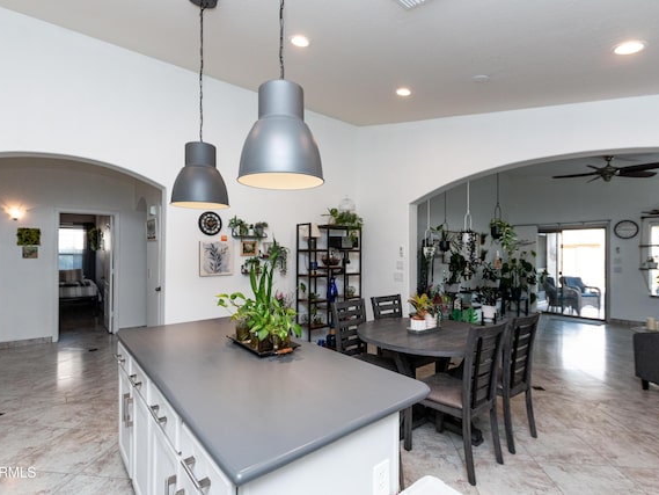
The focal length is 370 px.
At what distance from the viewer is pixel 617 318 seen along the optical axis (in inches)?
313

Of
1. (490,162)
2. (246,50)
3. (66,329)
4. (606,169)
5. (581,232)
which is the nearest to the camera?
(246,50)

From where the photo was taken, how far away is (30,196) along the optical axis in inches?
225

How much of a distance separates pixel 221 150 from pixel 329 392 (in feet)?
11.7

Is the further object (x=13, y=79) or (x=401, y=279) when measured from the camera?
(x=401, y=279)

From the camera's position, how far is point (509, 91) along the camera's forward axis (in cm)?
390

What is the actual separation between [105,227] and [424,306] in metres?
6.94

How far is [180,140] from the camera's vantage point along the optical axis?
402 centimetres

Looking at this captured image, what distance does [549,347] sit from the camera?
5.97 m

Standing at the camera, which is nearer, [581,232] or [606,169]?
[606,169]

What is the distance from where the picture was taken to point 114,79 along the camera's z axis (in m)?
3.59

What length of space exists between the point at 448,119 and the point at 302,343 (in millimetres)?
3788

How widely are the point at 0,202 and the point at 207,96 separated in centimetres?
385

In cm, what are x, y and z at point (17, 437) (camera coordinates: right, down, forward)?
(-244, 149, 289)

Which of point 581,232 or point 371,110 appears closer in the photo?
point 371,110

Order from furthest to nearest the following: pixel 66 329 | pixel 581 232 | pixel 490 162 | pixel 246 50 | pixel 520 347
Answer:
pixel 581 232 → pixel 66 329 → pixel 490 162 → pixel 246 50 → pixel 520 347

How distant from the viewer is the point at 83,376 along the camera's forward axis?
4.30 meters

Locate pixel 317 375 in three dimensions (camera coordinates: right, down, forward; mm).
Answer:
(-53, 579, 1699)

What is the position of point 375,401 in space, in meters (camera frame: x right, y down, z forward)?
(0.17, 0.58, 1.40)

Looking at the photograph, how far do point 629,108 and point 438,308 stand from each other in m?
2.91

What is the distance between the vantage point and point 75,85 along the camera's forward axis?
338 cm

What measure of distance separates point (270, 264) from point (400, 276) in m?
1.80

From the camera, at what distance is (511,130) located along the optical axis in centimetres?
444
